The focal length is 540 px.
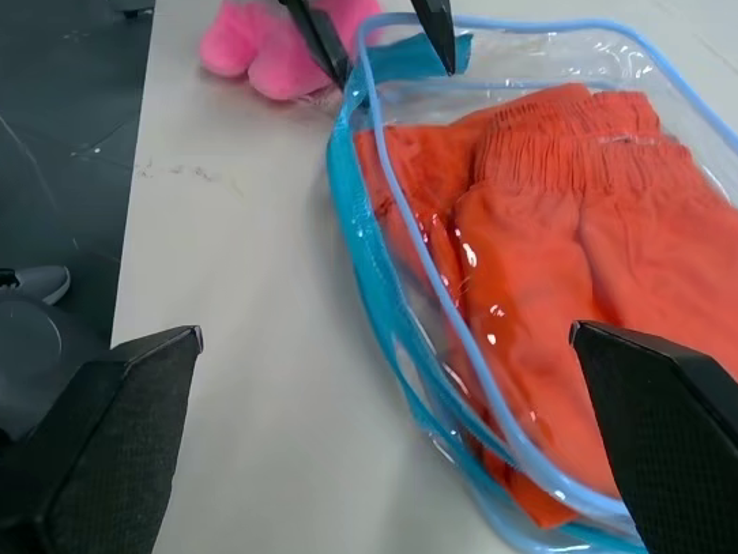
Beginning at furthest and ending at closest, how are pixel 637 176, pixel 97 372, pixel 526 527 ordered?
pixel 637 176 → pixel 526 527 → pixel 97 372

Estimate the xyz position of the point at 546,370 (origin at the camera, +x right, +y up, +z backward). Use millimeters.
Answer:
(57, -30, -172)

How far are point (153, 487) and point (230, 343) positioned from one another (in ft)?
0.415

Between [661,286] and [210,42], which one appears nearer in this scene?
[661,286]

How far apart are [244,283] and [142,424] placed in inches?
5.85

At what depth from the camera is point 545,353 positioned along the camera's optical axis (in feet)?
0.578

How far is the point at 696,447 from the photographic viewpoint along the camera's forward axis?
0.066 meters

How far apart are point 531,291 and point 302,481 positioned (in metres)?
0.102

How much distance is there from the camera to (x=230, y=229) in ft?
0.790

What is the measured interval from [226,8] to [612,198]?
0.731ft

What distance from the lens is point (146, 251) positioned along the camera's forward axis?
23.0 cm

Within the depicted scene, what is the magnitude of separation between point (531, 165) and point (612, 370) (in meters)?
0.165

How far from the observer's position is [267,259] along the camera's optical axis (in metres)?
0.229

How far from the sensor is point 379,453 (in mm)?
176

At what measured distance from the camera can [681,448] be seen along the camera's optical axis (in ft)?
0.226

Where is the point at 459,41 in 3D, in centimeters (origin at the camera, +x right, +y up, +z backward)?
(4.6, 12.0, -27.7)

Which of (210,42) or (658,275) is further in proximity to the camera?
(210,42)

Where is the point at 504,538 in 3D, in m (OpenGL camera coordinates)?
(0.041, -0.080, -0.161)

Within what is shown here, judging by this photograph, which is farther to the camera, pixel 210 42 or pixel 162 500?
pixel 210 42

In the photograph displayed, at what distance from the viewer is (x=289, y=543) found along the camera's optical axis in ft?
0.511

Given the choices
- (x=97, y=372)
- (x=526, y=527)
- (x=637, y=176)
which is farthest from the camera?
(x=637, y=176)

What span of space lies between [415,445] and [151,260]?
5.27 inches

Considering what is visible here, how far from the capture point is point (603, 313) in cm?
19.3
